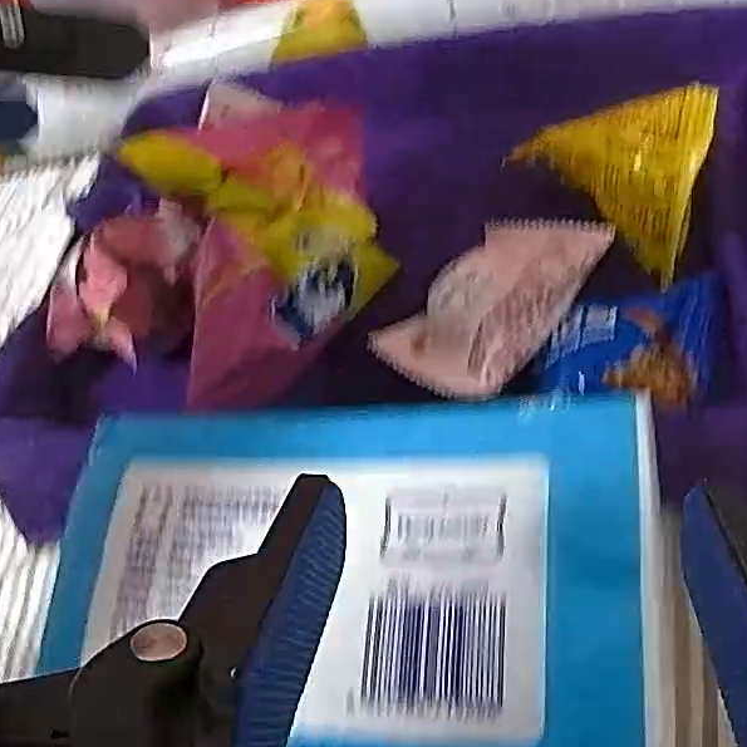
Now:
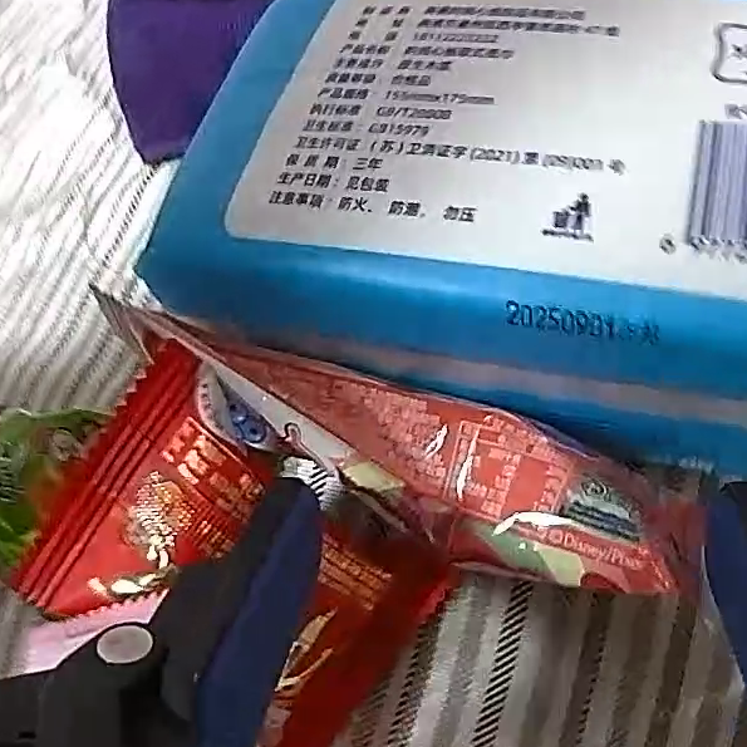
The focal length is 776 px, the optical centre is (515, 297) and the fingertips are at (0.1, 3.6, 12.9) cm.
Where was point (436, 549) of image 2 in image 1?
out of view
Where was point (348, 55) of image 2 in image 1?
[136, 537]
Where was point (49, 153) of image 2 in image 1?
out of view
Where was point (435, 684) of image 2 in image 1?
out of view
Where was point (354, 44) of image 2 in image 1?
[139, 525]
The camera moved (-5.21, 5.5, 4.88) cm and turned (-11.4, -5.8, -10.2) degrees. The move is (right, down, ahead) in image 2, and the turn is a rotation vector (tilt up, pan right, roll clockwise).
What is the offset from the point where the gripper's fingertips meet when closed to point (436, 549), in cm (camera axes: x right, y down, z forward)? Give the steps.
Same point in image 1: out of view, so can't triangulate
Depth by eye ≈ 12.9 cm
Right of the camera ≈ -1.4 cm
Down from the camera ≈ 4.4 cm
Offset = (right, down, depth) - fingertips = (-1.4, 4.4, 12.9) - (0.1, 3.6, 12.9) = (-1.5, 0.8, 0.0) cm
Is that point where the fingertips would close? yes
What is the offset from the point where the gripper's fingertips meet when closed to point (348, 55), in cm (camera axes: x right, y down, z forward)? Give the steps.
Same point in image 1: (136, 537)
Lens distortion: too large to triangulate
Depth by eye ≈ 14.1 cm
Right of the camera ≈ -3.2 cm
Down from the camera ≈ -4.6 cm
Offset = (right, down, depth) - fingertips = (-3.2, -4.6, 14.1) - (0.1, 3.6, 12.9) = (-3.3, -8.2, 1.2) cm
Is that point where the fingertips would close? no
